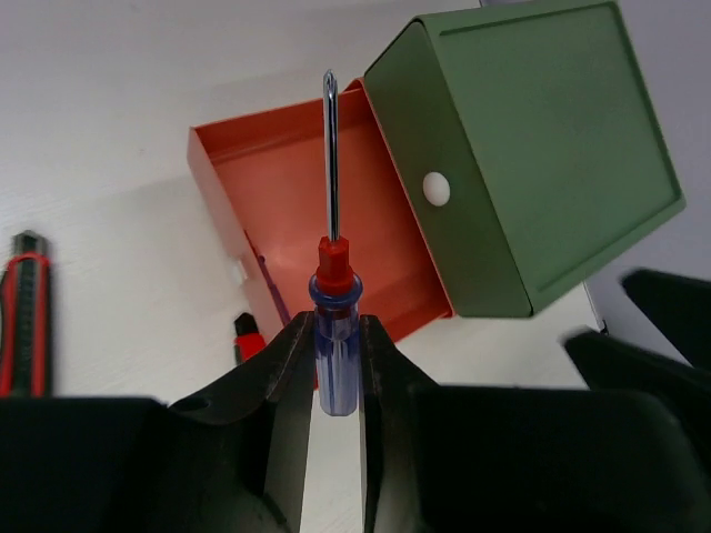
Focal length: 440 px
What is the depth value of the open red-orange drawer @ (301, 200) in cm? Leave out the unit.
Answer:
35.0
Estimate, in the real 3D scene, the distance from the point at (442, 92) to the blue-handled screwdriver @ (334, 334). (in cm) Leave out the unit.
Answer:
17.8
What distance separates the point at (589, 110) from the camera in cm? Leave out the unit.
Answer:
30.2
